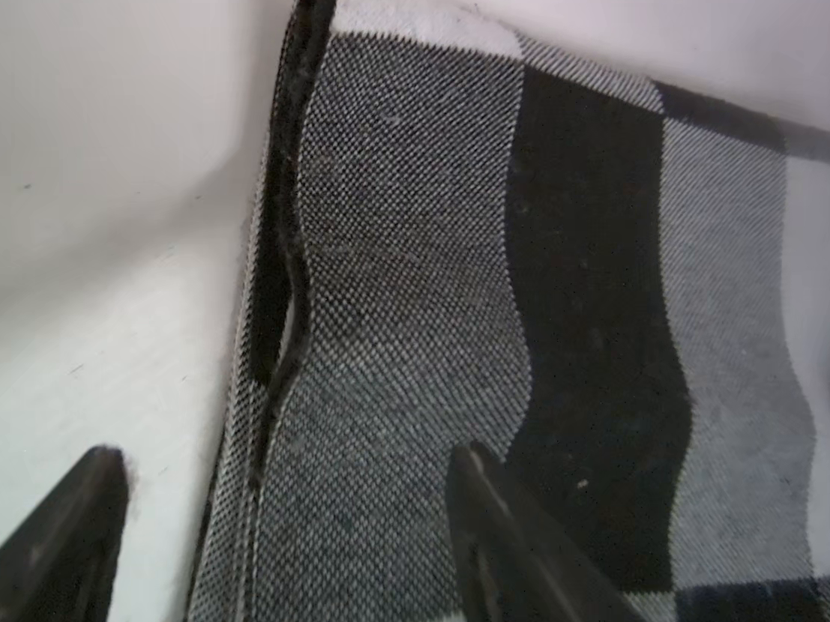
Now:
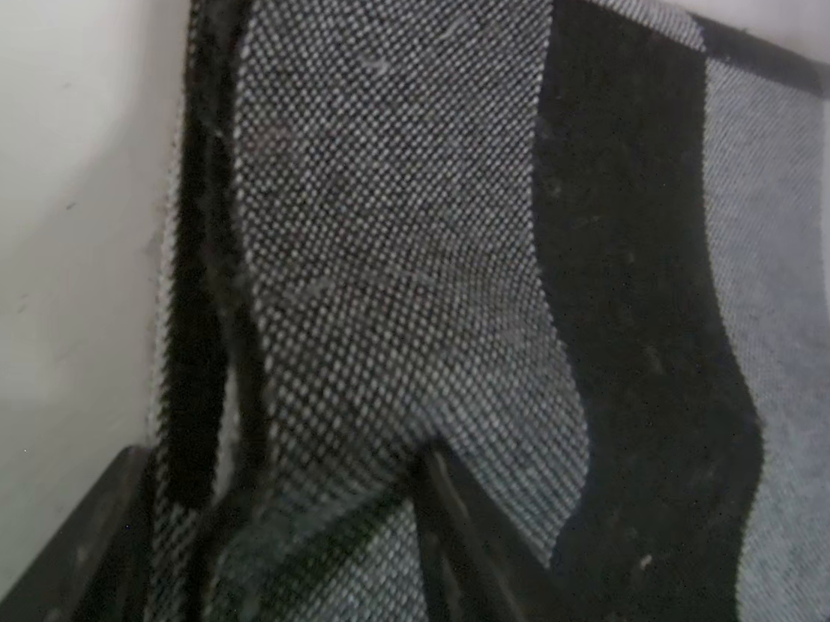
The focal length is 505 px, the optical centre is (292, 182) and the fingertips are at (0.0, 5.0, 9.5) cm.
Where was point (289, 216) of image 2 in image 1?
[328, 210]
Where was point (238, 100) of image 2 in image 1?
[302, 139]
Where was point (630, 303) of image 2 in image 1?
[583, 295]
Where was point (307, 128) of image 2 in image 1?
[344, 157]
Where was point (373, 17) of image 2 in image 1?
[391, 89]
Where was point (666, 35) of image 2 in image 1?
[625, 101]
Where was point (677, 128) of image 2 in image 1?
[634, 171]
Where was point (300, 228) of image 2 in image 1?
[335, 218]
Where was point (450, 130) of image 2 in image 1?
[444, 163]
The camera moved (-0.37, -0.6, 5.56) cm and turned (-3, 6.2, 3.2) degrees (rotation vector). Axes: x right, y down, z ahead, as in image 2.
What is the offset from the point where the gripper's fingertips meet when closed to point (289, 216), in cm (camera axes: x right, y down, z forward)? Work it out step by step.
Same point in image 1: (328, 210)
Lens distortion: small
Corrected for the turn = (328, 210) rotated by (3, -6.2, -3.2) degrees = (274, 183)
Shift in y = 183 - 216 = -33 px
Pixels from centre = 183 - 182 = 1 px
Depth = (focal length * move down - pixels from centre * move ahead) / shift = (505 * (-0.6) - 1 * 5.56) / (-33) = (-303 - 5.56) / (-33) = -308.56 / (-33) = 9.4 cm
Right of the camera = (x - centre x) * depth / focal length = (289 - 292) * 9.4 / 505 = -0.1 cm
Down from the camera = (y - centre y) * depth / focal length = (216 - 182) * 9.4 / 505 = 0.6 cm
From the fingertips = (right, down, depth) - fingertips = (-0.1, 0.6, 9.4) - (0.0, 5.0, 9.5) = (-0.1, -4.4, -0.1) cm
Between the fingers? no
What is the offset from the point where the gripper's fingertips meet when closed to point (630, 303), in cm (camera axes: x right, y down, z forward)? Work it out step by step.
Same point in image 1: (583, 295)
Lens distortion: small
Corrected for the turn = (583, 295) rotated by (3, -6.2, -3.2) degrees = (517, 248)
Shift in x = 517 - 630 = -113 px
Pixels from centre = 517 - 292 = 225 px
Depth = (focal length * move right - pixels from centre * move ahead) / shift = (505 * (-0.37) - 225 * 5.56) / (-113) = (-186.85 - 1251) / (-113) = -1437.85 / (-113) = 12.7 cm
Right of the camera = (x - centre x) * depth / focal length = (630 - 292) * 12.7 / 505 = 8.5 cm
Down from the camera = (y - centre y) * depth / focal length = (303 - 182) * 12.7 / 505 = 3.0 cm
From the fingertips = (right, down, depth) - fingertips = (8.5, 3.0, 12.7) - (0.0, 5.0, 9.5) = (8.5, -2.0, 3.2) cm
Between the fingers? no
